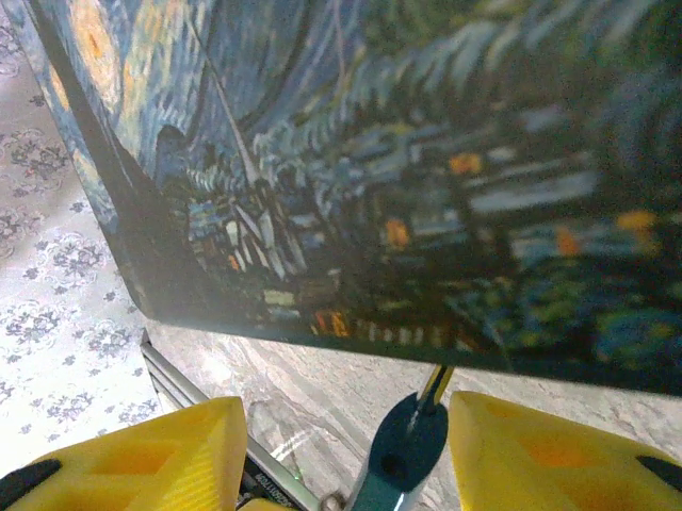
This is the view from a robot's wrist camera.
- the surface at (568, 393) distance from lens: 12cm.
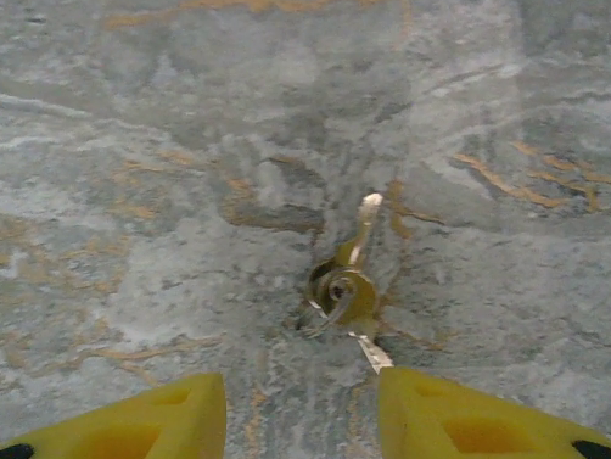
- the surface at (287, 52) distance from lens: 10cm.
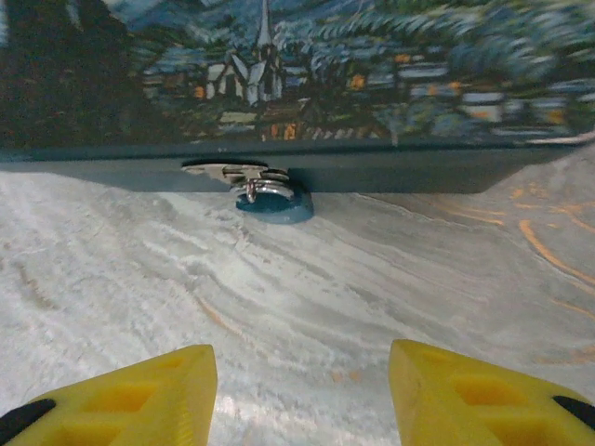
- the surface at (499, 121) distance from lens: 7cm.
